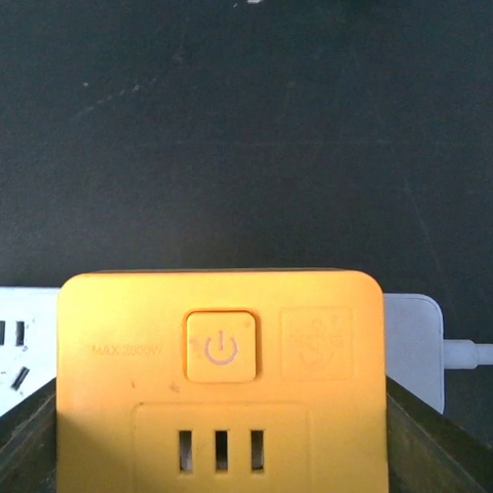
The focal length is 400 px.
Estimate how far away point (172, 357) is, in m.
0.072
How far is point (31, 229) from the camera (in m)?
0.164
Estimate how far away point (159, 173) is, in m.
0.168
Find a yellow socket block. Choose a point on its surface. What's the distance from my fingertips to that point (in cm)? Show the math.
Where the fingertips would meet: pixel (220, 387), depth ≈ 9.6 cm
Yellow socket block: pixel (238, 380), depth ≈ 7.0 cm
Ahead = object depth − fingertip depth = 7.0 − 9.6 = -2.6 cm
Right of the fingertips ≈ 0.3 cm
Down from the fingertips ≈ -1.0 cm
Total distance = √(ahead² + right² + down²) = √((-2.6)² + 0.3² + (-1.0)²) = 2.8 cm
